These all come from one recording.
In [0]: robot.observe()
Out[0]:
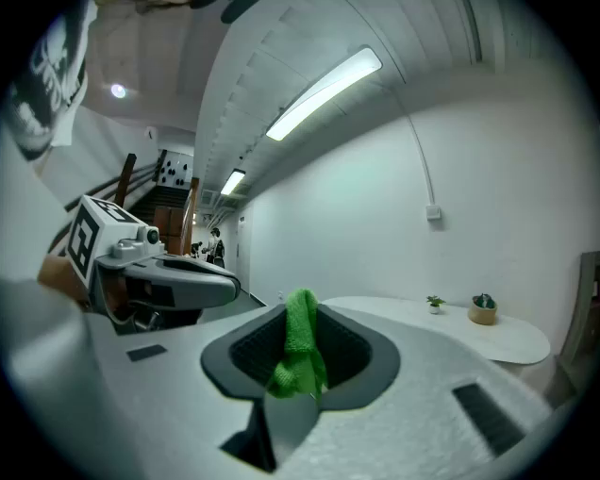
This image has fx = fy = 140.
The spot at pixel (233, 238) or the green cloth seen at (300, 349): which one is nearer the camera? The green cloth seen at (300, 349)
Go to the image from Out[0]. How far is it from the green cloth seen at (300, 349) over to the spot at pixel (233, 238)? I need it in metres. 4.71 m
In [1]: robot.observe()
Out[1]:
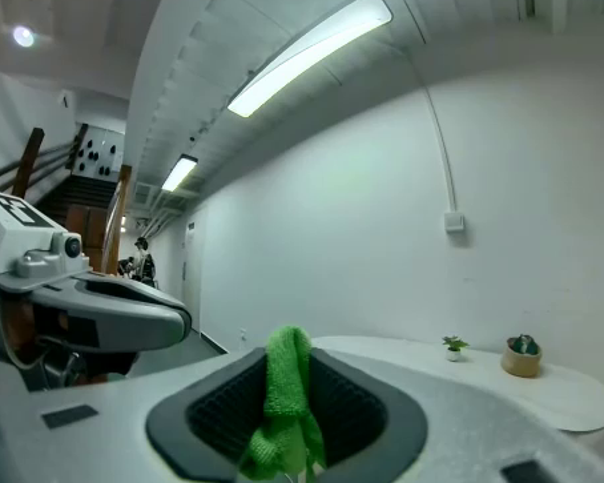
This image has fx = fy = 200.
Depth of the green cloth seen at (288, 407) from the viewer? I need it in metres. 0.08 m
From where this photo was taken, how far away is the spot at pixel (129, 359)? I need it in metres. 0.11 m
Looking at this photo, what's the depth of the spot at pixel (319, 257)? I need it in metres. 1.38 m
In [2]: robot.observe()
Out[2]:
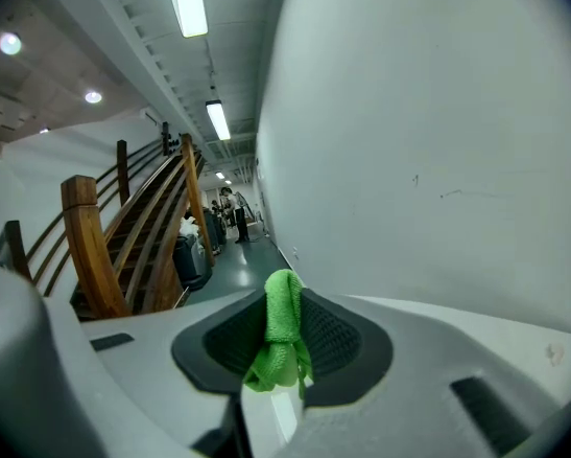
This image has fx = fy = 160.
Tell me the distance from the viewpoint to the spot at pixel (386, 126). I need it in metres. 0.29 m
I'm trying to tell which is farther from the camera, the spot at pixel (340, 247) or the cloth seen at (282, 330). The spot at pixel (340, 247)
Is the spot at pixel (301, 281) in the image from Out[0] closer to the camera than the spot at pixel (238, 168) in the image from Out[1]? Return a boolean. True
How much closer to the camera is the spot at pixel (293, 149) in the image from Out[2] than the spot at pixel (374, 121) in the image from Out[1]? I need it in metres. 0.21 m
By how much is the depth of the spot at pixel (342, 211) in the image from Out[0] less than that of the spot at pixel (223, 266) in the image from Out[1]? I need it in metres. 1.09 m
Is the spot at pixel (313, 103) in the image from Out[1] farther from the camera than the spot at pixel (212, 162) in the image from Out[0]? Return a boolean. False
